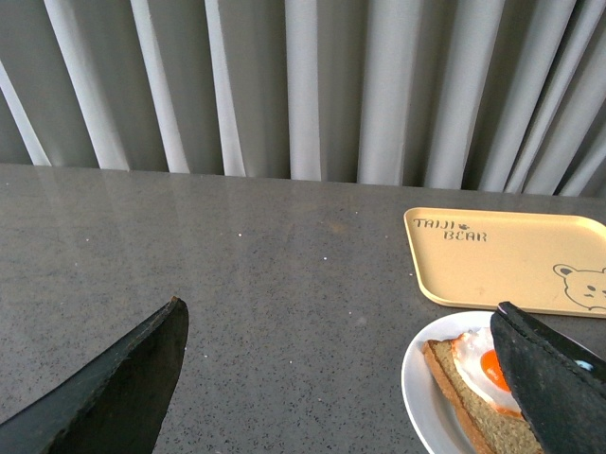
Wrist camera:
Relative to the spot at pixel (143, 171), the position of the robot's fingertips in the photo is lower.
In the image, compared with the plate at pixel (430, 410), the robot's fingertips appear higher.
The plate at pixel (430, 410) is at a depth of 307 mm.
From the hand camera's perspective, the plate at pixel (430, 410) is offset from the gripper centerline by 211 mm down.
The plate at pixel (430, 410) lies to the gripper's right.
